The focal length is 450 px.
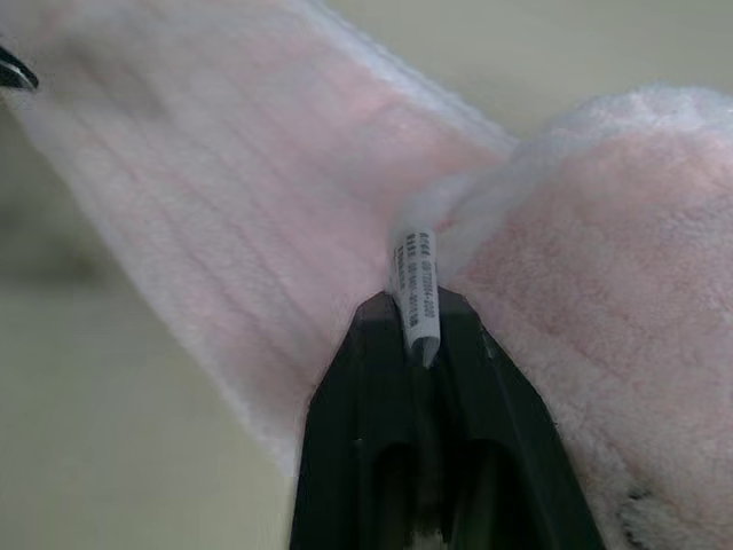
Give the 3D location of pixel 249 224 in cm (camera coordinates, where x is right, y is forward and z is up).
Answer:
(-3.4, 13.7, 1.5)

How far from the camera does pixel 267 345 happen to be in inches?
4.57

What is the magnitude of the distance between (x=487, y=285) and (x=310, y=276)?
52 millimetres

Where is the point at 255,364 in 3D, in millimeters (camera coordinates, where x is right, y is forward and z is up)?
(-27, 114, -23)

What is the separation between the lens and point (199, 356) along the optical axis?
0.120m

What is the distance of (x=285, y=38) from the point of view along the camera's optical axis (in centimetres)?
17.5

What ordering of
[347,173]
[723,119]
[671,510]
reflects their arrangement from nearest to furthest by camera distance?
[671,510] < [723,119] < [347,173]

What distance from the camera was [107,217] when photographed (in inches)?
5.79

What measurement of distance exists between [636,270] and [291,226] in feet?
0.295

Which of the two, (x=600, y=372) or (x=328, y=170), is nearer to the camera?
(x=600, y=372)

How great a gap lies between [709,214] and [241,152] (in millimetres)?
130

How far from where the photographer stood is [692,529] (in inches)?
2.54

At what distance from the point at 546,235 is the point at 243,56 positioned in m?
0.137

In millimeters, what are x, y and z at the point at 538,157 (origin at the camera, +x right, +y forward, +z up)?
(42, 107, 28)

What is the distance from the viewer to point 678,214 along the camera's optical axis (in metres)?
0.090

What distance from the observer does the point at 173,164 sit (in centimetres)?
15.2

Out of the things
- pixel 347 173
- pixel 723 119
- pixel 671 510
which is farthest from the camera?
pixel 347 173

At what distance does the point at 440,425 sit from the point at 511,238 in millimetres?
47

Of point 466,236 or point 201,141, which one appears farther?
point 201,141

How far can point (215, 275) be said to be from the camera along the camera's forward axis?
0.128 meters

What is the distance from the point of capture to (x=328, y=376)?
0.226 feet

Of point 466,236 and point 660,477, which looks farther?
point 466,236
